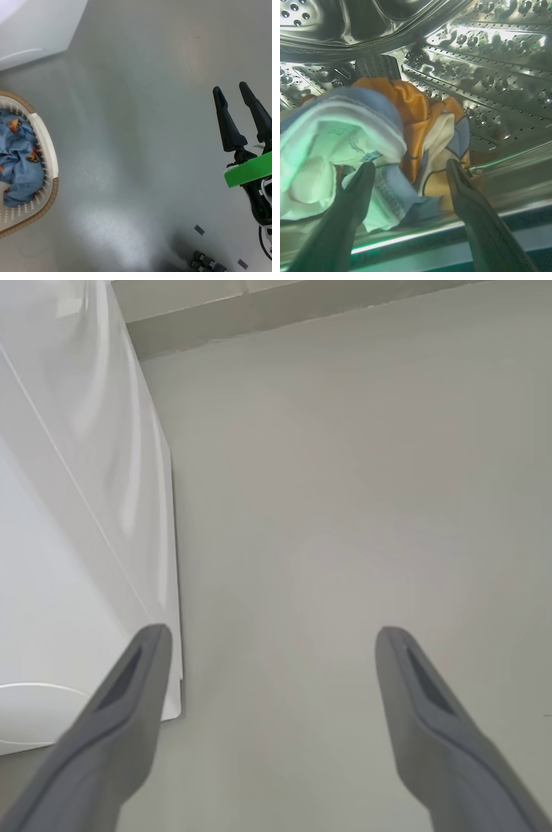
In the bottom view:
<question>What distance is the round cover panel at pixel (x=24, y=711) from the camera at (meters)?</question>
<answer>Roughly 0.399 m from the viewpoint.</answer>
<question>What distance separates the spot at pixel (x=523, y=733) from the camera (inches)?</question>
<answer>Roughly 15.9 in.</answer>
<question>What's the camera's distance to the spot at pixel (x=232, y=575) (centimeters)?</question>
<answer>It's 56.0 cm away.</answer>
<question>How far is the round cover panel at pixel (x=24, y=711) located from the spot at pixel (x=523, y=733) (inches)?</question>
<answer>Roughly 15.4 in in a straight line.</answer>
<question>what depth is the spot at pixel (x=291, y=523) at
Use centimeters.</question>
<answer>59.1 cm.</answer>
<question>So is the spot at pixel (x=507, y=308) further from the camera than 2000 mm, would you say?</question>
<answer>No</answer>
